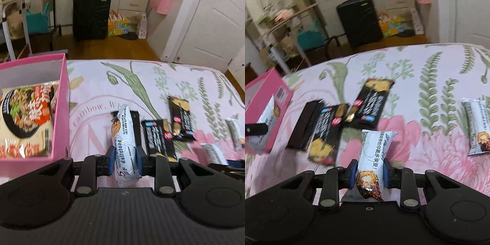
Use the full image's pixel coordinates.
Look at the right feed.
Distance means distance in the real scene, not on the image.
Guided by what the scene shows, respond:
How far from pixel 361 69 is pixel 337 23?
139.5cm

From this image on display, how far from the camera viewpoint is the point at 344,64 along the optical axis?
0.382m

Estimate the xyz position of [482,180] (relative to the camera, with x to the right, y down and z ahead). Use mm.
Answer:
(155, 75, 129)

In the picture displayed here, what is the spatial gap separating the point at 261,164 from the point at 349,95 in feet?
0.904

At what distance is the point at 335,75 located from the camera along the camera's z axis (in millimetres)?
358

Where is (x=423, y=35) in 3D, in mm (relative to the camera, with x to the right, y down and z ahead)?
(622, -982, 1268)

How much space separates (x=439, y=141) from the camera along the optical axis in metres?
0.187

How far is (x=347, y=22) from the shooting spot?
1.136 metres

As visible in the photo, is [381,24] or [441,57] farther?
[381,24]

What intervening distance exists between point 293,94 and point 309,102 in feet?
0.392

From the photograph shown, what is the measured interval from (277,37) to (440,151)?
1700mm

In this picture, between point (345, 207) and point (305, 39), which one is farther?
point (305, 39)

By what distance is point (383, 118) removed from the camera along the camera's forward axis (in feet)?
0.781

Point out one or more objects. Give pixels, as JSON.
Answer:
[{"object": "pink box", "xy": [282, 105]}]

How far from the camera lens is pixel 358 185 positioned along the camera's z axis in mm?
112

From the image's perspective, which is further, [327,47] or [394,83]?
[327,47]

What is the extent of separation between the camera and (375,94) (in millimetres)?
256

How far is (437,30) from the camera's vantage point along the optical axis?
2.939 ft
